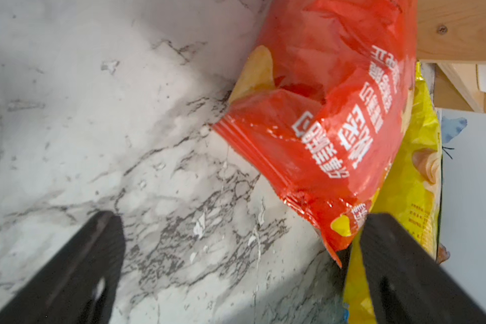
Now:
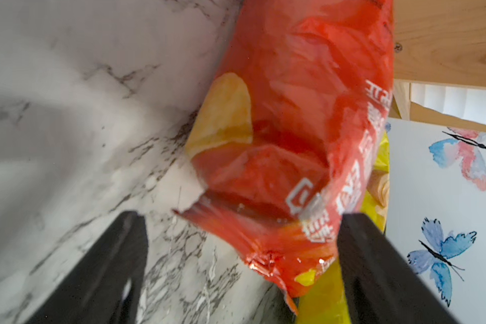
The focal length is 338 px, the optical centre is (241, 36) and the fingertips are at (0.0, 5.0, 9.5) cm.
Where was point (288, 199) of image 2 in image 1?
[294, 126]
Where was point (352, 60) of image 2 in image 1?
[359, 29]
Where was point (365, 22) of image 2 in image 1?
out of view
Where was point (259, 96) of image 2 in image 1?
[278, 58]
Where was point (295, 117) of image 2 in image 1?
[304, 71]
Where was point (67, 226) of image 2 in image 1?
[145, 149]
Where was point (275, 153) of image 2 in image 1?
[286, 94]
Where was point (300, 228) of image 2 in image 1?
[309, 153]
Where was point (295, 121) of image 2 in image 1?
[304, 74]
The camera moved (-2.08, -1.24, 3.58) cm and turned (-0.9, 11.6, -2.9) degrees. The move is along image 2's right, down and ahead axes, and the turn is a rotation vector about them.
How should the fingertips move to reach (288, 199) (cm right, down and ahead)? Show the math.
Same point in image 1: (294, 126)
Lens distortion: small
With the camera's turn undone = (294, 126) rotated by (0.9, -11.6, 2.9) degrees = (221, 120)
Shift in y = 120 − 199 = -79 px
Pixels from centre = 120 − 36 = 84 px
Depth = (focal length × move down − pixels from centre × move ahead) / shift = (338 × (-1.24) − 84 × 3.58) / (-79) = (-419.12 − 300.72) / (-79) = -719.84 / (-79) = 9.1 cm
Right of the camera ≈ 1.3 cm
Down from the camera ≈ 4.1 cm
Offset = (right, down, depth) − fingertips = (1.3, 4.1, 9.1) − (0.0, 5.0, 9.5) = (1.3, -0.9, -0.4) cm
If I closed now, would that point be between the fingertips? maybe
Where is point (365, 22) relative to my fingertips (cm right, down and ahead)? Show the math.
Same point in image 1: out of view, so can't triangulate
Depth ≈ 12.9 cm
Right of the camera = (x − centre x) × depth / focal length = (365 − 241) × 12.9 / 338 = 4.7 cm
Down from the camera = (y − centre y) × depth / focal length = (22 − 36) × 12.9 / 338 = -0.5 cm
Offset = (right, down, depth) − fingertips = (4.7, -0.5, 12.9) − (0.0, 5.0, 9.5) = (4.7, -5.5, 3.4) cm
If I closed now, would that point be between the fingertips? no
